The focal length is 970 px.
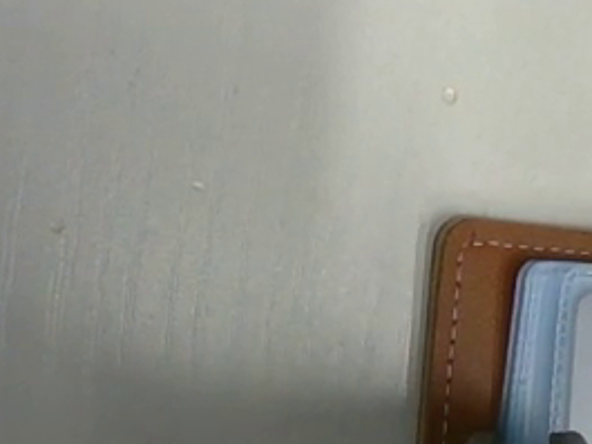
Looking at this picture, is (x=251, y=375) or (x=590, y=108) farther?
(x=590, y=108)

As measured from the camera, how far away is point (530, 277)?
0.144 m

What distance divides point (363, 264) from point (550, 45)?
48 mm

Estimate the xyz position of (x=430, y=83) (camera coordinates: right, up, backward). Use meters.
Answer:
(0.020, 0.020, -0.144)

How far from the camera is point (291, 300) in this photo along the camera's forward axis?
0.136 m

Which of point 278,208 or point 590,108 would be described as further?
point 590,108

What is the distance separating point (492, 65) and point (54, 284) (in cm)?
7.0

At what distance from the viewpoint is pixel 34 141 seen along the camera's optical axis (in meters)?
0.123

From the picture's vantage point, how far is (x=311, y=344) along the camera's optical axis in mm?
137

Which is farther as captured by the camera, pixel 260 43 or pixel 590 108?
pixel 590 108

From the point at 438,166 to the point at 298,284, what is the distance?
0.028 metres

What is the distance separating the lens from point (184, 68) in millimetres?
130

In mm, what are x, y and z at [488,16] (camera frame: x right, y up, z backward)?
(29, 31, -148)

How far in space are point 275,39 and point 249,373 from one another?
44mm

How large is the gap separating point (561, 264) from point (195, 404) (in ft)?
0.192

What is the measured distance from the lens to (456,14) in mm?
145

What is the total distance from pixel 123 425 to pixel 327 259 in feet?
0.112

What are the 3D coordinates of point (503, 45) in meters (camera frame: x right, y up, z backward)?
(0.032, 0.027, -0.149)

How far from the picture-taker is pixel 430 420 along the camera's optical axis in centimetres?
14.3

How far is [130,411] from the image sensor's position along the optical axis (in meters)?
0.127

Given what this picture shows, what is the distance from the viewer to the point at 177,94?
0.425ft
